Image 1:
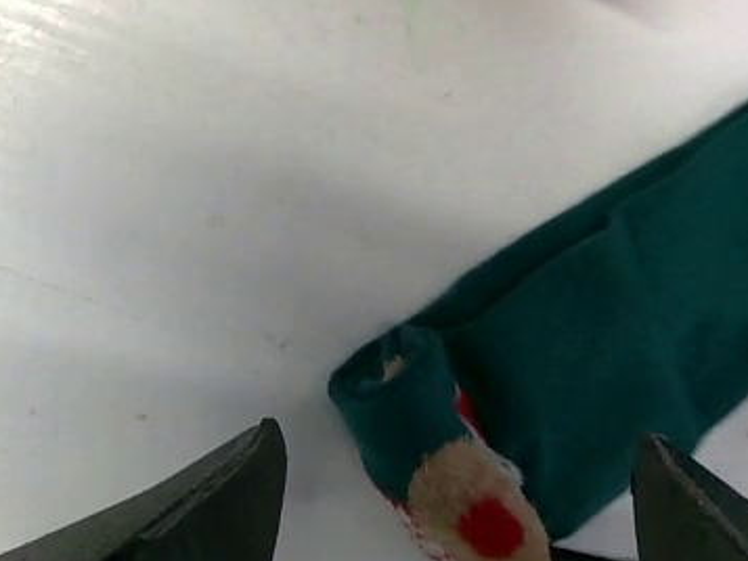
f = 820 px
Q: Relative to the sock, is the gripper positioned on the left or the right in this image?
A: left
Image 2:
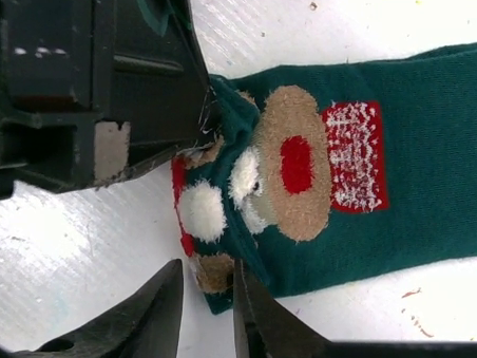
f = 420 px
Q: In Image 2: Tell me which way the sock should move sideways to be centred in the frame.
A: left
